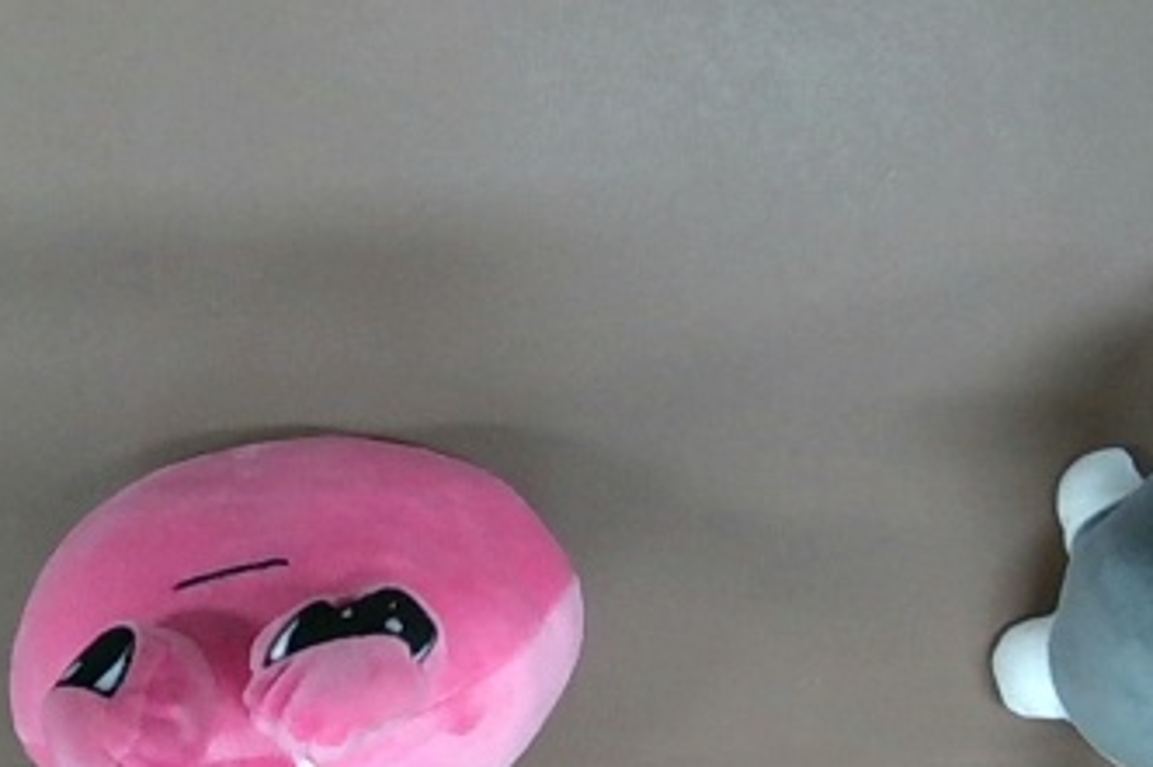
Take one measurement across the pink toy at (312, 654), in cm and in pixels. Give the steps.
Actual span ≈ 17.0 cm
Endpoints: (31, 598), (555, 703)
Span in the image = √((555 − 31)² + (703 − 598)²) = 534 px
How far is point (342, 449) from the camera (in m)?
0.46
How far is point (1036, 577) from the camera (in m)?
0.54
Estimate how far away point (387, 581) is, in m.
0.39
